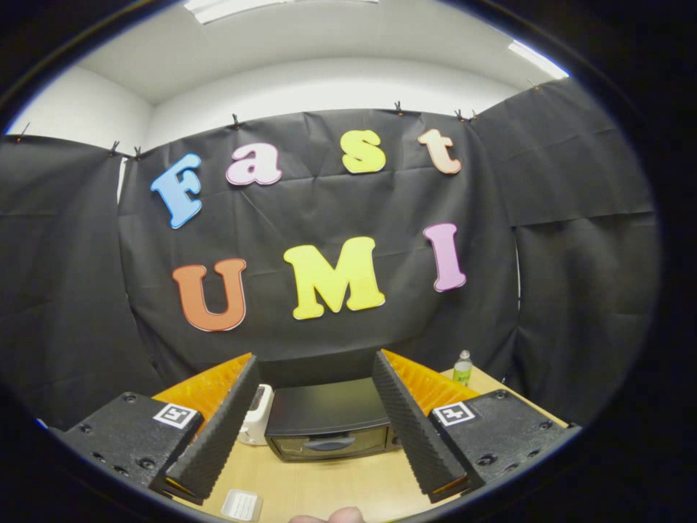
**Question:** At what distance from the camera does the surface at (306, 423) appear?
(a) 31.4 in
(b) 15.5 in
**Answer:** b

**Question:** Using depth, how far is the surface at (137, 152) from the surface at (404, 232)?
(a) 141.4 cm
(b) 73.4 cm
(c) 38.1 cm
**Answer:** a

